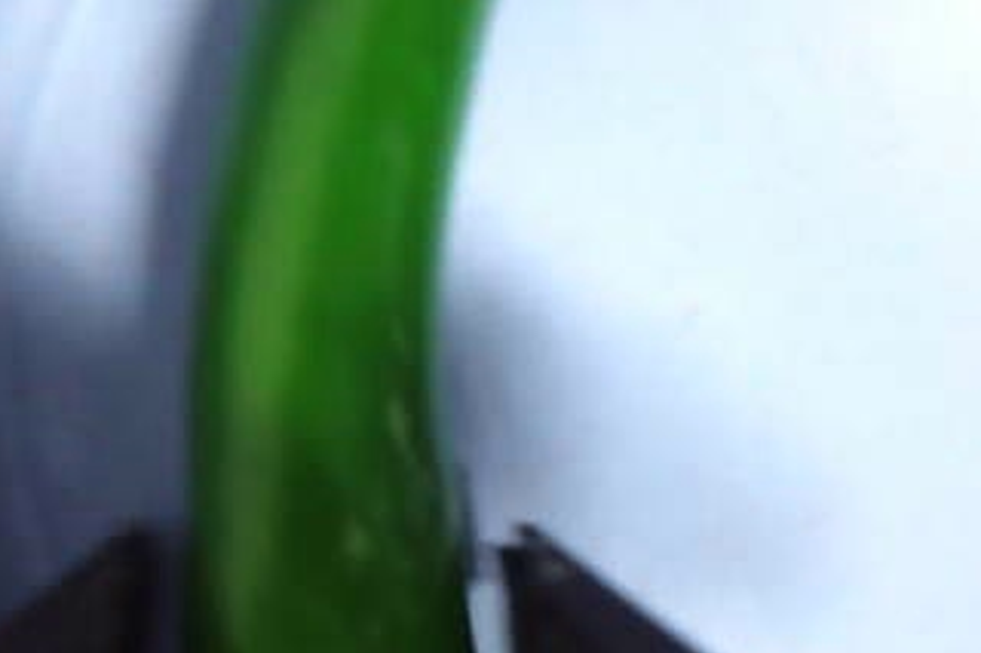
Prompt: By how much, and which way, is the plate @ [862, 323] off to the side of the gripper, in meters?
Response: Roughly 0.07 m right for the plate @ [862, 323].

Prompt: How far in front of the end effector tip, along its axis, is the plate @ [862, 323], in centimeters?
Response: The plate @ [862, 323]: 6 cm.

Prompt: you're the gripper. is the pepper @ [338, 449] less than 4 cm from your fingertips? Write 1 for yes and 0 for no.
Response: 1

